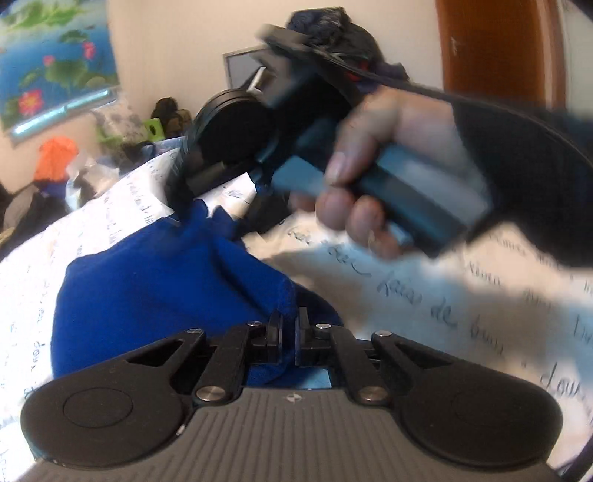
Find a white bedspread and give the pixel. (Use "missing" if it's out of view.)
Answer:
(x=426, y=296)
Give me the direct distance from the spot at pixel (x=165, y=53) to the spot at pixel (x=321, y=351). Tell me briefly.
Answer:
Close to 325.4 centimetres.
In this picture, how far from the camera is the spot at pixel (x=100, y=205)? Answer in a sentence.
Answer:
The camera is 53.3 centimetres from the spot at pixel (x=100, y=205).
